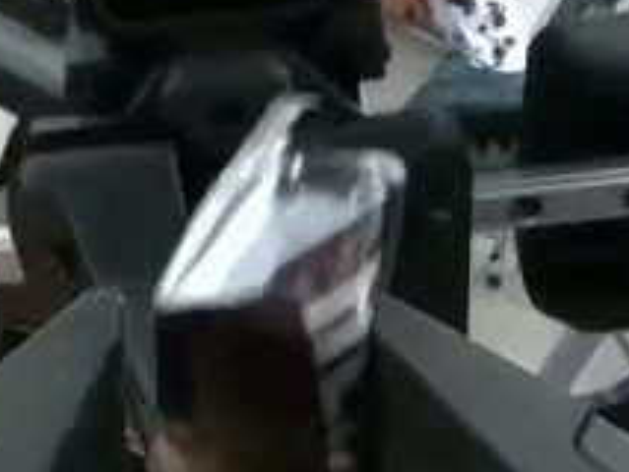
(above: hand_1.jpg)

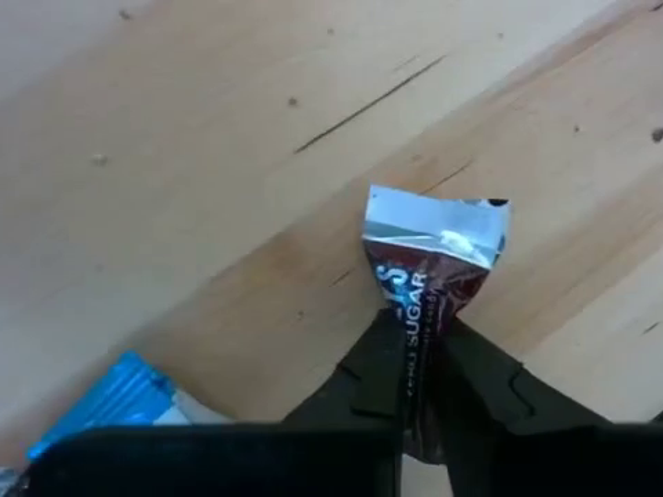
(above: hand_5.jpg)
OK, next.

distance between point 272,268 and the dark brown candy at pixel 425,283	33 millimeters
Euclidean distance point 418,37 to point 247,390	87 millimeters
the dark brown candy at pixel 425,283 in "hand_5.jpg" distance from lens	92 millimeters
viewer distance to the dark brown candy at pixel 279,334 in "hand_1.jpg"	87 millimeters
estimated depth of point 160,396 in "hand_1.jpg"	91 millimeters
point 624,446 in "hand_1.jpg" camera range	76 millimeters
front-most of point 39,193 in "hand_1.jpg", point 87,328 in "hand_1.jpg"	point 87,328 in "hand_1.jpg"
